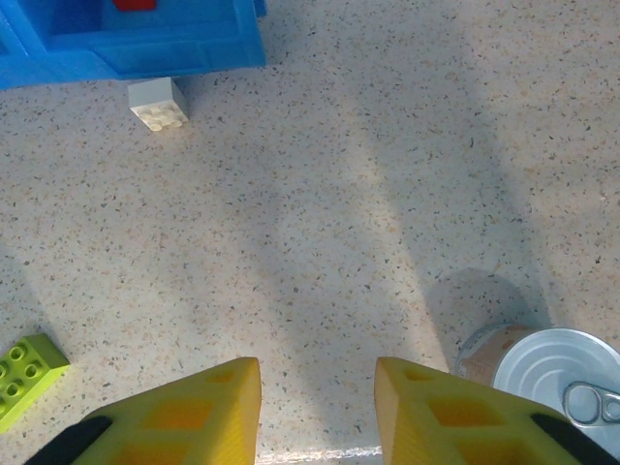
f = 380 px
**How wide must the gripper open to fit around the white lego at (156, 101)? In millimeters, please. Just the number.**
38

**How far does the white lego at (156, 101) lie from the point of view of this shot? In millimeters, please. Just the number.**
265

